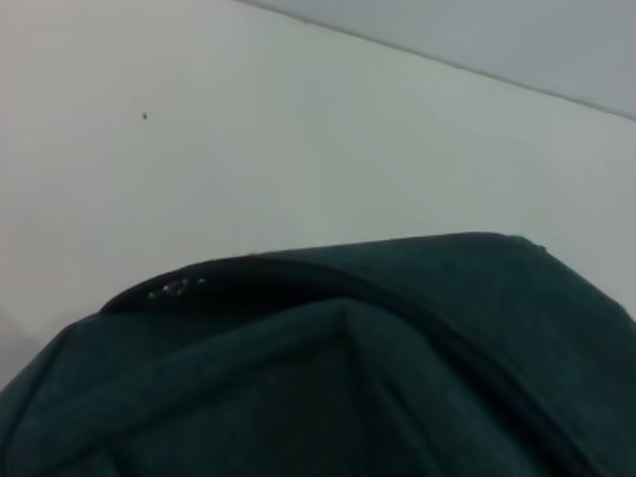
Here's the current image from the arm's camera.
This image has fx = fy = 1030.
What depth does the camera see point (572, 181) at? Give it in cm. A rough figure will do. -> about 66 cm
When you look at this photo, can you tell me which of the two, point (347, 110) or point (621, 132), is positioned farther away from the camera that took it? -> point (621, 132)
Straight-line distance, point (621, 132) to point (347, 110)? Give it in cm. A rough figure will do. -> about 31 cm
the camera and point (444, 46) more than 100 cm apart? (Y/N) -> N
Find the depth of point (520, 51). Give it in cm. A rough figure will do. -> about 63 cm
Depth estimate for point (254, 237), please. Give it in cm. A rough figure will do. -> about 42 cm
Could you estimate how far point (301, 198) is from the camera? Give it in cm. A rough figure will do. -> about 46 cm
